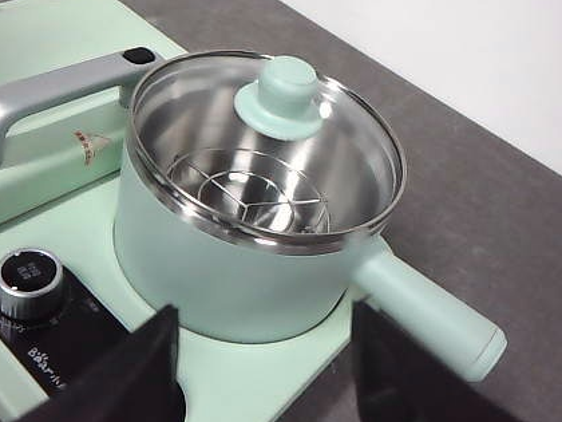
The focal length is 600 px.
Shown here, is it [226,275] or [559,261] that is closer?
[226,275]

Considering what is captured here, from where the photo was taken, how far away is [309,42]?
745 millimetres

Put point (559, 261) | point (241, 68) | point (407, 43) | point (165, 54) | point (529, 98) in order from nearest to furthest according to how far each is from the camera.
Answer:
point (241, 68) → point (165, 54) → point (559, 261) → point (529, 98) → point (407, 43)

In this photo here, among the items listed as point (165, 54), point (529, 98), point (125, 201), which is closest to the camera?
point (125, 201)

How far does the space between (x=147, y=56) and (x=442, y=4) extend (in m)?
0.42

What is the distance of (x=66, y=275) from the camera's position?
339mm

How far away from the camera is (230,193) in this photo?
0.39 m

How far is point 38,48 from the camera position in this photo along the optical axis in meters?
0.43

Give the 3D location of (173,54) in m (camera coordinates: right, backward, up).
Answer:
(-0.085, -0.467, 0.124)

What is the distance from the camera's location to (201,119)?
14.82 inches

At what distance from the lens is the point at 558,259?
57.2 cm

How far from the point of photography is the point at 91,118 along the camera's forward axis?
15.02 inches

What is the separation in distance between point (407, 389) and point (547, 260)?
1.737 feet

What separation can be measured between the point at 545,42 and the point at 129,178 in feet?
1.66

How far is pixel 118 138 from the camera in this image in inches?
15.30

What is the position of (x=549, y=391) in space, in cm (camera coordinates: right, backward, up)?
(19.6, -45.8, -13.2)

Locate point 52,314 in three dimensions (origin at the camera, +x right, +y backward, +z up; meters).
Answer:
(-0.119, -0.317, -0.054)

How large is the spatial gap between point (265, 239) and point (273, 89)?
0.260 ft

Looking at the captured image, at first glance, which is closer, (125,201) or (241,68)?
(125,201)

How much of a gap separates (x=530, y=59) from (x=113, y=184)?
478 millimetres

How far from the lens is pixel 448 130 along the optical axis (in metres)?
0.68

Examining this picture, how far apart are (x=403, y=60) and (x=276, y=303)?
0.51 meters

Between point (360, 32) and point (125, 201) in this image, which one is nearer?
point (125, 201)
